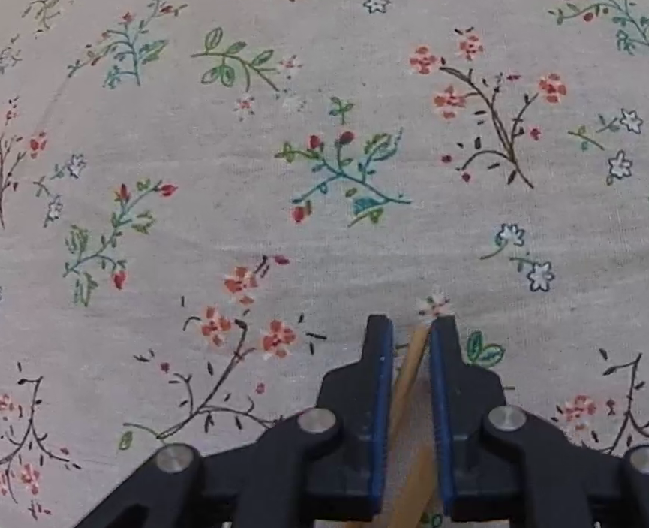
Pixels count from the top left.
1. in the picture how much farther away the spot at [194, 228] is than the spot at [628, 379]
Use cm.
3.1 centimetres.
2. in the picture how much farther away the spot at [323, 53] is than the spot at [602, 320]
Use cm.
3.0 centimetres.
3. in the picture how much farther away the spot at [428, 486] is than the spot at [458, 373]
Use cm.
2.1 centimetres.
4. Please compute the straight-line distance between the spot at [428, 486] and the spot at [628, 379]. Use cm.
6.4 centimetres.
